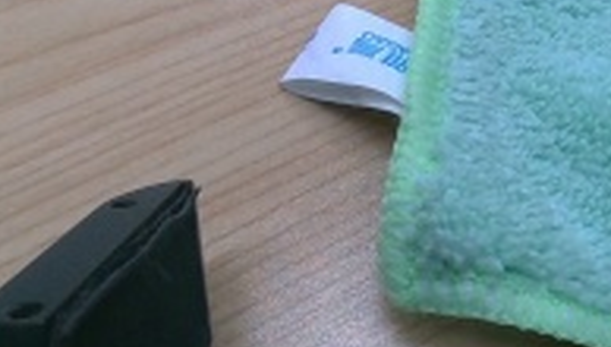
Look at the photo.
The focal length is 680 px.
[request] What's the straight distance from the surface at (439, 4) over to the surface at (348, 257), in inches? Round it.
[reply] Around 2 inches
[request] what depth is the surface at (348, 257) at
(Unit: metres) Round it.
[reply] Around 0.11 metres
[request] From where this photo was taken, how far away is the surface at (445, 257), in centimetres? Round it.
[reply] Around 9 centimetres
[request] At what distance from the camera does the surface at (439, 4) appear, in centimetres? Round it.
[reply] Around 11 centimetres
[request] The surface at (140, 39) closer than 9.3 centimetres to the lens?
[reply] No
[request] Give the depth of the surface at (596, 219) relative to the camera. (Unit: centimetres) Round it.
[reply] Around 9 centimetres
